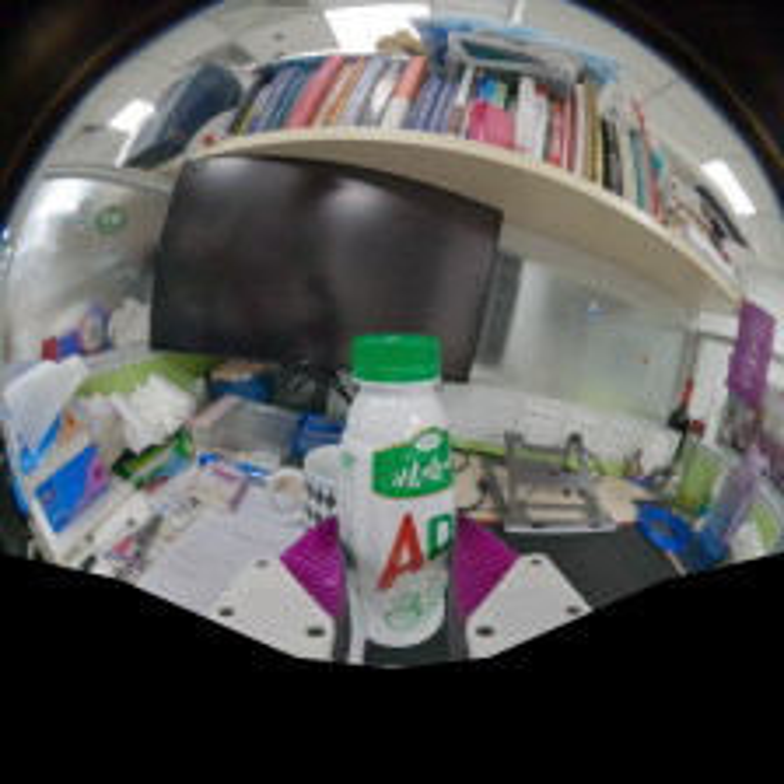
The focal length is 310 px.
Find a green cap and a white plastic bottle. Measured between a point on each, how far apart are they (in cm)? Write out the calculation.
Green cap: at (372, 358), depth ~ 10.2 cm
White plastic bottle: at (397, 477), depth ~ 9.9 cm
Offset across the image ~ 4.0 cm
Depth offset = 10.2 - 9.9 = 0.3 cm
Straight-line distance = sqrt(offset across the image**2 + depth offset**2) = sqrt(4.0**2 + 0.3**2) = 4.0 cm
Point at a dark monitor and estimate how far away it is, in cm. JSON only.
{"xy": [267, 260], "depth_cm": 39.4}
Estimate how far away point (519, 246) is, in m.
0.524
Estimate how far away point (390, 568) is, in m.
0.103
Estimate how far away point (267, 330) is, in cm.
43.0
